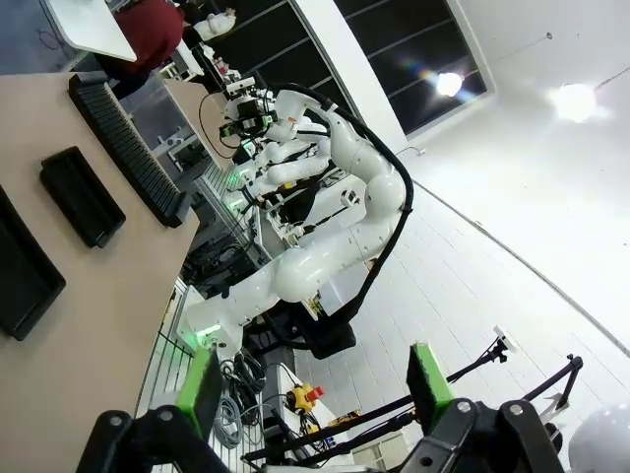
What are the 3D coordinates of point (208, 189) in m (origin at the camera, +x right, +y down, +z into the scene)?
(-0.586, -0.276, 1.851)

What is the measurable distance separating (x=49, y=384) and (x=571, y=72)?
455.6 centimetres

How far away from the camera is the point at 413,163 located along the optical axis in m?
4.457

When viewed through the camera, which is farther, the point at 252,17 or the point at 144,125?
the point at 252,17

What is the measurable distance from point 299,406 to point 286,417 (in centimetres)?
9.7

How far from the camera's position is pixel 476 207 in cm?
312.2

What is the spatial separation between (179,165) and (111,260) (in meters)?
3.059

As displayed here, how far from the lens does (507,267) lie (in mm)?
2435

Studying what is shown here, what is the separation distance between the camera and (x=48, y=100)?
56.8 cm

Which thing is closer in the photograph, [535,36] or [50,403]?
[50,403]

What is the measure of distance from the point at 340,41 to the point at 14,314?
4918mm

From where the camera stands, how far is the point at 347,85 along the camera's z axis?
4.545m

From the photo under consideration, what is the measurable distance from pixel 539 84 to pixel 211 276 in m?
4.293

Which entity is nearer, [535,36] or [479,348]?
[479,348]

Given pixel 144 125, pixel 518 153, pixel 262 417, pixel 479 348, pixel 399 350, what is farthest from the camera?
pixel 518 153

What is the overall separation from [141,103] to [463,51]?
14.341 ft

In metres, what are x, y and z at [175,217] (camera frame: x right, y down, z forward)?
(-0.364, -0.060, 0.868)

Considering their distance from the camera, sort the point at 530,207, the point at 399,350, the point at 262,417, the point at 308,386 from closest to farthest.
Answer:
the point at 262,417 < the point at 308,386 < the point at 399,350 < the point at 530,207

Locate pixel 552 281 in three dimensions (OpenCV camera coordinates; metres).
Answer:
(1.646, 0.283, 2.080)

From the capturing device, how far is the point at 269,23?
4.230 metres

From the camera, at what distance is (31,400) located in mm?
282

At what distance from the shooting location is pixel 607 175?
227.6 cm

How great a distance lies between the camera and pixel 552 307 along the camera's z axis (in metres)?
1.951
